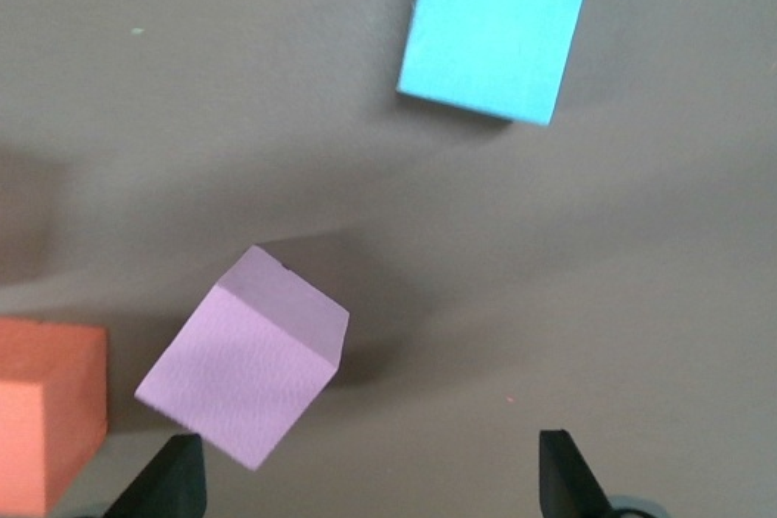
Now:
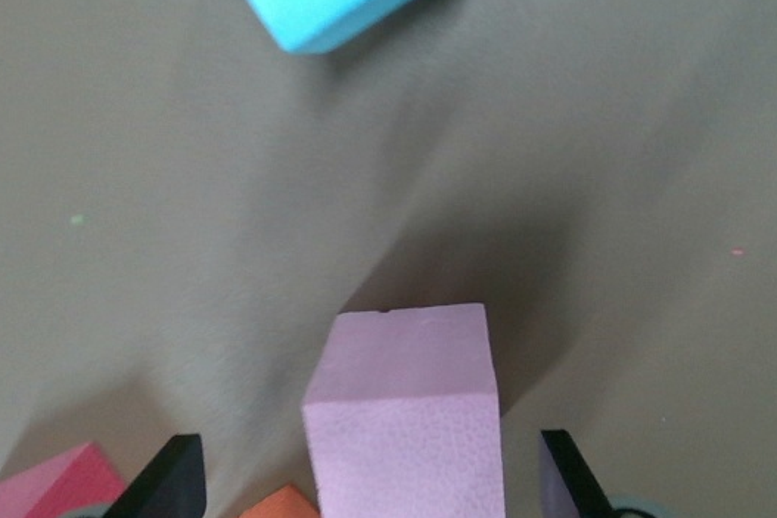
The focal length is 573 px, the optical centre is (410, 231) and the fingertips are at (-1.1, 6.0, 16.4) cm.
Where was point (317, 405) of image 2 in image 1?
[224, 290]
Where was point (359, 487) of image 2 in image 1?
[199, 364]
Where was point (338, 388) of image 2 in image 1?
[241, 290]
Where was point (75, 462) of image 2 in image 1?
out of view
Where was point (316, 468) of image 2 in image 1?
[182, 330]
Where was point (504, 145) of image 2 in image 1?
[445, 233]
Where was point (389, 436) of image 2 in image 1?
[251, 345]
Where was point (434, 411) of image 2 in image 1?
[292, 351]
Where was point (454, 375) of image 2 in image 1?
[316, 340]
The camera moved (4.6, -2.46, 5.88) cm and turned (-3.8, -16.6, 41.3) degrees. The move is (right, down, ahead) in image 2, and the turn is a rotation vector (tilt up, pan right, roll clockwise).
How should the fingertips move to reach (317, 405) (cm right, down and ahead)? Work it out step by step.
In image 1: (224, 290)
Lens distortion: small
With the camera's turn undone = (224, 290) rotated by (3.8, 16.6, -41.3) degrees = (451, 300)
Disparity in x = 451 - 317 = 134 px
Pixels from centre = 451 - 410 = 41 px
Depth = (focal length × move right - pixels from centre × move ahead) / disparity = (573 × 4.6 - 41 × 5.88) / 134 = (2635.8 - 241.08) / 134 = 2394.72 / 134 = 17.9 cm
Right of the camera = (x - centre x) × depth / focal length = (317 - 410) × 17.9 / 573 = -2.9 cm
Down from the camera = (y - centre y) × depth / focal length = (405 - 231) × 17.9 / 573 = 5.4 cm
Offset = (right, down, depth) - fingertips = (-2.9, 5.4, 17.9) - (-1.1, 6.0, 16.4) = (-1.8, -0.6, 1.5) cm
Is that point where the fingertips would close? no
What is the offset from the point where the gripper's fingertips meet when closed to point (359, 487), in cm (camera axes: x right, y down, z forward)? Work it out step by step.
In image 1: (199, 364)
Lens distortion: small
With the camera's turn undone = (199, 364) rotated by (3.8, 16.6, -41.3) degrees = (480, 368)
Disparity in x = 480 - 359 = 121 px
Pixels from centre = 480 - 410 = 70 px
Depth = (focal length × move right - pixels from centre × move ahead) / disparity = (573 × 4.6 - 70 × 5.88) / 121 = (2635.8 - 411.6) / 121 = 2224.2 / 121 = 18.4 cm
Right of the camera = (x - centre x) × depth / focal length = (359 - 410) × 18.4 / 573 = -1.6 cm
Down from the camera = (y - centre y) × depth / focal length = (487 - 231) × 18.4 / 573 = 8.2 cm
Offset = (right, down, depth) - fingertips = (-1.6, 8.2, 18.4) - (-1.1, 6.0, 16.4) = (-0.5, 2.2, 2.0) cm
Is that point where the fingertips would close? no
